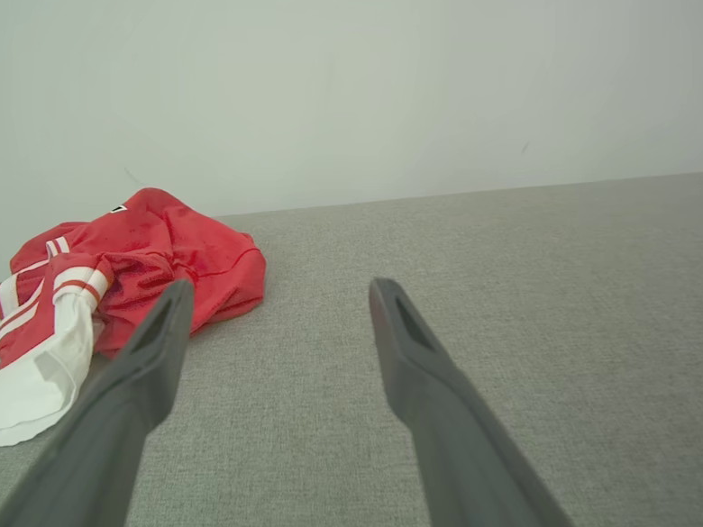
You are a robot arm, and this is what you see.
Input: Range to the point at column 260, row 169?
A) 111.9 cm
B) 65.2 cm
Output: B
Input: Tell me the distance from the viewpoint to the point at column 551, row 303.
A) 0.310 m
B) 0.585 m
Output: A
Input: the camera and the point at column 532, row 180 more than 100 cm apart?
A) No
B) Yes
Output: A
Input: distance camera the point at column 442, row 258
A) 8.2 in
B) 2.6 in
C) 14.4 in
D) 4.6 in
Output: C
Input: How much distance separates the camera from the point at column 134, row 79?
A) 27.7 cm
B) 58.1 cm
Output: B
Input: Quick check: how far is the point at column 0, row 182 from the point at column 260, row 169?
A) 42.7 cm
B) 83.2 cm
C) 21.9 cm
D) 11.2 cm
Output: A
